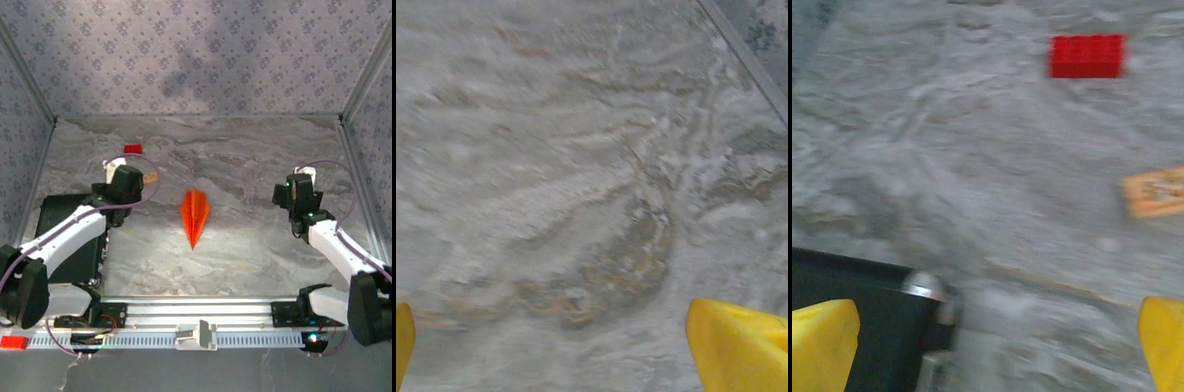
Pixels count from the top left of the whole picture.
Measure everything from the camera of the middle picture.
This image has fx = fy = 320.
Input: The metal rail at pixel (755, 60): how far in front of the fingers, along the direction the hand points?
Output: About 29.9 cm.
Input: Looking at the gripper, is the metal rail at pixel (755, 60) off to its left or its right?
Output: Right.
